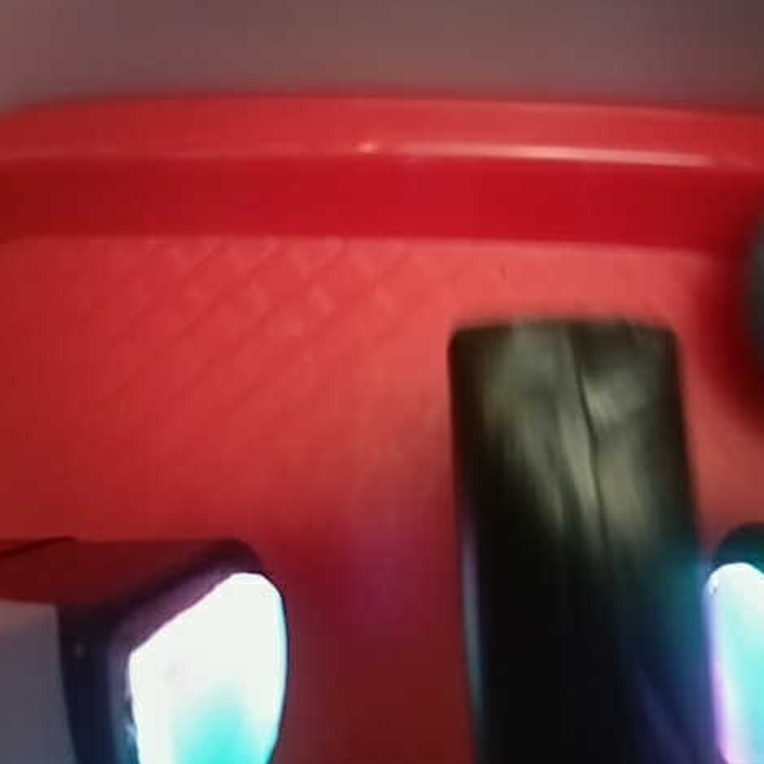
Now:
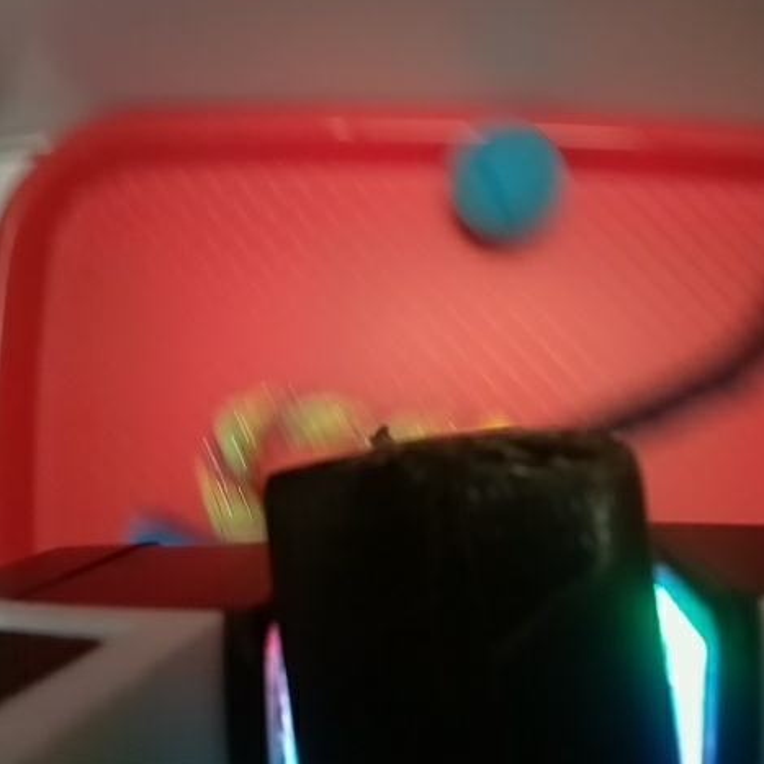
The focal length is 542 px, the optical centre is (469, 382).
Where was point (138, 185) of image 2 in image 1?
[75, 256]
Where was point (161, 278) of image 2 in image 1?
[109, 459]
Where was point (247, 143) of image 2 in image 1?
[307, 172]
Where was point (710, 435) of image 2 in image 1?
out of view
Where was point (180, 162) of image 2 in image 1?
[162, 210]
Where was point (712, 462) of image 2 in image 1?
out of view
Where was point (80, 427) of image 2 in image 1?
out of view
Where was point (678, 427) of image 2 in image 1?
out of view
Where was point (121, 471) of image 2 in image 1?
out of view
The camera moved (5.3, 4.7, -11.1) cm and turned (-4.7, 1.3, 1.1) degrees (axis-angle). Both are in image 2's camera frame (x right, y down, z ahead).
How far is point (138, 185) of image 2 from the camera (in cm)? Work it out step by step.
In image 1: (75, 256)
Lens distortion: too large to triangulate
Estimated depth ≈ 20.6 cm
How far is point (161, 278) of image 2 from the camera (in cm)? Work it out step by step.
In image 1: (109, 459)
Lens distortion: too large to triangulate
Estimated depth ≈ 20.4 cm
